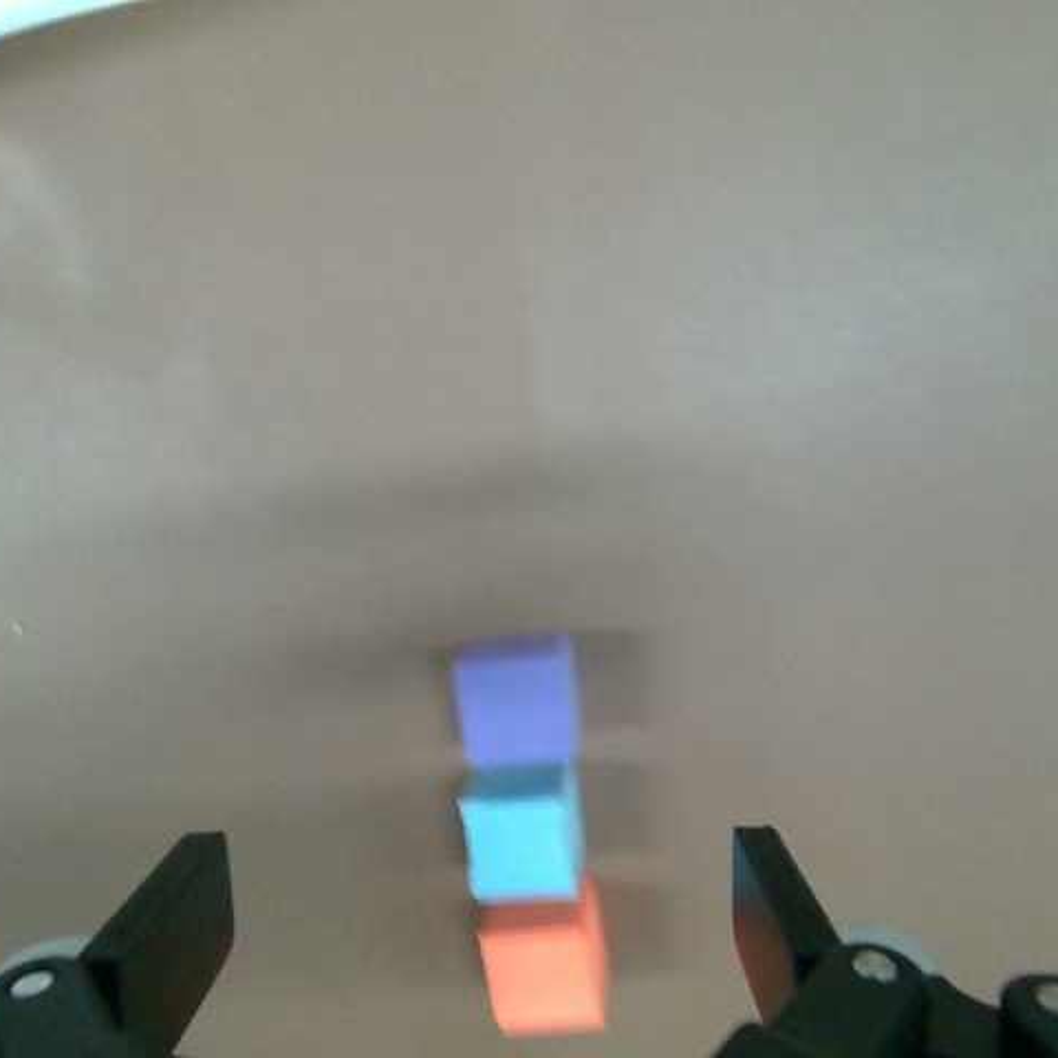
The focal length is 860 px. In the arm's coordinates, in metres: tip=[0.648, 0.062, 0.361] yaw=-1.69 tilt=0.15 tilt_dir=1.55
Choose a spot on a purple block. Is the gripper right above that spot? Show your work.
Purple block: pixel (516, 682)
Where the gripper would land: (603, 552)
Gap right in the picture ≈ -0.045 m
Gap up in the picture ≈ -0.064 m
Picture right, in the arm's axes = (cos(yaw), sin(yaw)) = (cos(-1.69), sin(-1.69)) = (-0.119, -0.993)
Picture up, in the arm's axes = (-sin(yaw), cos(yaw)) = (0.993, -0.119)
Move = gap right * picture right + gap up * picture up = -0.045 * (-0.119, -0.993) + (-0.064) * (0.993, -0.119) = (-0.058, 0.052) m
New position = tip + move = (0.648, 0.062) + (-0.058, 0.052) = (0.590, 0.114) m
Distance to move = sqrt((-0.058)^2 + 0.052^2) = 0.078 m
Lined up (within 0.02 m)? 0.078 >= 0.02, so no
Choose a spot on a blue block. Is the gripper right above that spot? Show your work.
Blue block: pixel (521, 814)
Where the gripper would land: (603, 552)
Gap right in the picture ≈ -0.044 m
Gap up in the picture ≈ -0.141 m
Picture right, in the arm's axes = (cos(yaw), sin(yaw)) = (cos(-1.69), sin(-1.69)) = (-0.119, -0.993)
Picture up, in the arm's axes = (-sin(yaw), cos(yaw)) = (0.993, -0.119)
Move = gap right * picture right + gap up * picture up = -0.044 * (-0.119, -0.993) + (-0.141) * (0.993, -0.119) = (-0.135, 0.060) m
New position = tip + move = (0.648, 0.062) + (-0.135, 0.060) = (0.513, 0.122) m
Distance to move = sqrt((-0.135)^2 + 0.060^2) = 0.148 m
Lined up (within 0.02 m)? 0.148 >= 0.02, so no
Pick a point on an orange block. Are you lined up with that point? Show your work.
Orange block: pixel (541, 948)
Where the gripper would land: (603, 552)
Gap right in the picture ≈ -0.034 m
Gap up in the picture ≈ -0.228 m
Picture right, in the arm's axes = (cos(yaw), sin(yaw)) = (cos(-1.69), sin(-1.69)) = (-0.119, -0.993)
Picture up, in the arm's axes = (-sin(yaw), cos(yaw)) = (0.993, -0.119)
Move = gap right * picture right + gap up * picture up = -0.034 * (-0.119, -0.993) + (-0.228) * (0.993, -0.119) = (-0.222, 0.061) m
New position = tip + move = (0.648, 0.062) + (-0.222, 0.061) = (0.426, 0.123) m
Distance to move = sqrt((-0.222)^2 + 0.061^2) = 0.230 m
Lined up (within 0.02 m)? 0.230 >= 0.02, so no
